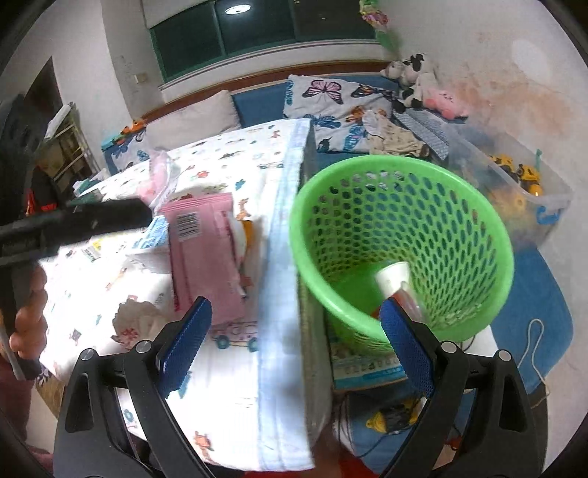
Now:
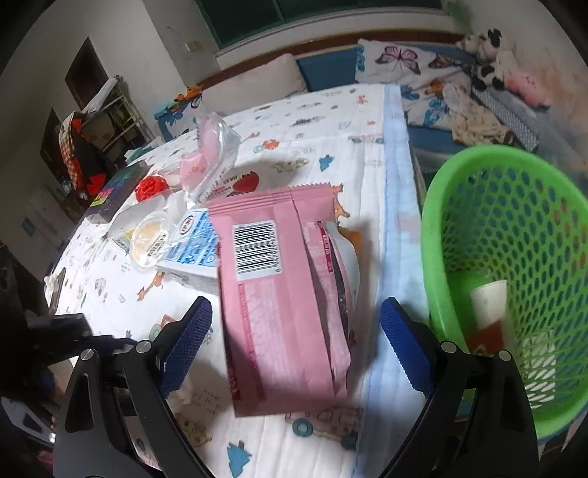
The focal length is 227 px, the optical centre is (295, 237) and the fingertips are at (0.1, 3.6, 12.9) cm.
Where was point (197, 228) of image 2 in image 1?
[152, 227]
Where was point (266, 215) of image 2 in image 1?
[194, 210]
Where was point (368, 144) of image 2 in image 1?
[271, 169]
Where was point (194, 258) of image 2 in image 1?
[152, 244]
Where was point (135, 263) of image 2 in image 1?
[106, 260]
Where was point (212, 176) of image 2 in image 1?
[161, 196]
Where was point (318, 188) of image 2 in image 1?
[225, 195]
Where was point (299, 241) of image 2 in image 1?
[211, 220]
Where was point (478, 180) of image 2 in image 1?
[353, 182]
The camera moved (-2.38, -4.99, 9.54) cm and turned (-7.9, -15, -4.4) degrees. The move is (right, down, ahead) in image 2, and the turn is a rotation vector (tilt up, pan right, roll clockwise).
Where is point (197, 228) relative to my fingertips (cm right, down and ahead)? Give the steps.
In image 1: (152, 227)
Lens distortion: noticeable, but triangulation still works here
Corrected for the turn = (152, 227) rotated by (7.9, 15, 4.4) degrees = (225, 190)
Parallax in y = 190 − 228 = -38 px
Pixels from centre = 190 − 237 = -47 px
Depth = (focal length × move down − pixels from centre × move ahead) / parallax = (227 × (-4.99) − (-47) × 9.54) / (-38) = (-1132.73 − (-448.38)) / (-38) = -684.35 / (-38) = 18.0 cm
Right of the camera ≈ -8.3 cm
Down from the camera ≈ -0.8 cm
From the fingertips = (right, down, depth) − fingertips = (-8.3, -0.8, 18.0) − (0.1, 3.6, 12.9) = (-8.4, -4.4, 5.1) cm
Is that point where the fingertips would close? no
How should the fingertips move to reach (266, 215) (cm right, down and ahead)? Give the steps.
In image 1: (194, 210)
Lens distortion: too large to triangulate
Depth ≈ 12.2 cm
Right of the camera = (x − centre x) × depth / focal length = (266 − 295) × 12.2 / 227 = -1.6 cm
Down from the camera = (y − centre y) × depth / focal length = (215 − 237) × 12.2 / 227 = -1.2 cm
From the fingertips = (right, down, depth) − fingertips = (-1.6, -1.2, 12.2) − (0.1, 3.6, 12.9) = (-1.7, -4.8, -0.7) cm
Is that point where the fingertips would close? no
